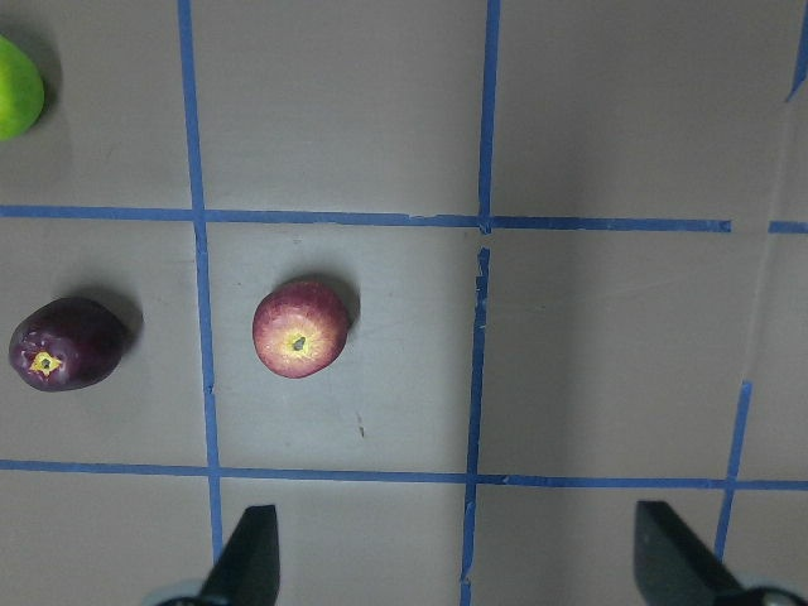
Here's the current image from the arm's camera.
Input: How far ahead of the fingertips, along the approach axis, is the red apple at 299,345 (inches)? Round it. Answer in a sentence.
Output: The red apple at 299,345 lies ahead of the gripper tips, along the gripper axis, by 12 inches.
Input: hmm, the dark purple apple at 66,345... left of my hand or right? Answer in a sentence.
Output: With the gripper as reference, the dark purple apple at 66,345 sits to the left.
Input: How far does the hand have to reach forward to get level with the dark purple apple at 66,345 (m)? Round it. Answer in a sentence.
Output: Moving straight along its axis, the tool tip reaches the level of the dark purple apple at 66,345 after 0.28 meters.
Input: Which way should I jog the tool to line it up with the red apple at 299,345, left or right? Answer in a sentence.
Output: Relative to the gripper, the red apple at 299,345 is on the left.
